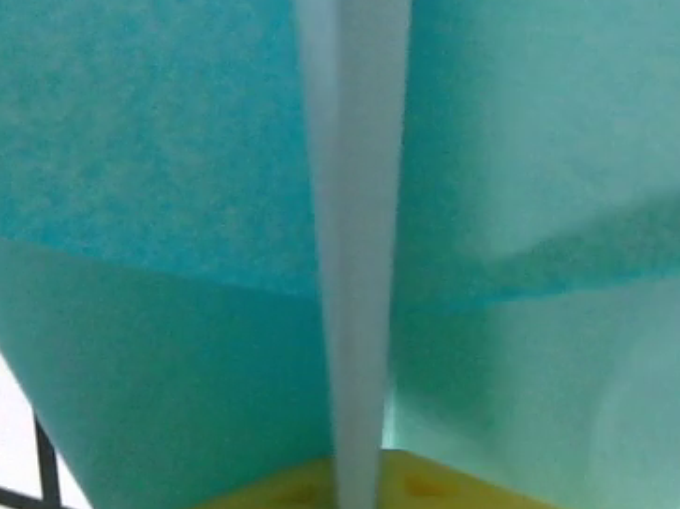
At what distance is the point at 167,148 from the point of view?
0.09 m

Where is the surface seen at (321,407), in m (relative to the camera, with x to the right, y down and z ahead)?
(-0.002, 0.019, 0.094)

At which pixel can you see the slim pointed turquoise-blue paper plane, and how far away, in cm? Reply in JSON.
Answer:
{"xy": [401, 137], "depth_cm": 8.6}

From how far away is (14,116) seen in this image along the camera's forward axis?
9.4 centimetres

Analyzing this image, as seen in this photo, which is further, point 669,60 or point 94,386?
point 94,386

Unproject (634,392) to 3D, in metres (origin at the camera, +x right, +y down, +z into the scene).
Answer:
(0.037, 0.017, 0.093)

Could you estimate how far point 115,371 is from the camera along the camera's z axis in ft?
0.33

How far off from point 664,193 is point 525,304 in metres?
0.02

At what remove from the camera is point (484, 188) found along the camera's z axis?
8.6 centimetres

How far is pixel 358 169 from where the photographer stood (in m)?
0.08

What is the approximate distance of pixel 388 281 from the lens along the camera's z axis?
0.288 ft

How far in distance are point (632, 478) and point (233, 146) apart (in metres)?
0.07

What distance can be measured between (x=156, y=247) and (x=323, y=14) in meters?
0.04

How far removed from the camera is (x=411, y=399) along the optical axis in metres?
0.10

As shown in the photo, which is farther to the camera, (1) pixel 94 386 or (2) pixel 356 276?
(1) pixel 94 386

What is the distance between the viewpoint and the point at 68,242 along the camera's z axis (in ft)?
0.31

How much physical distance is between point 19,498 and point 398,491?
8.1 cm
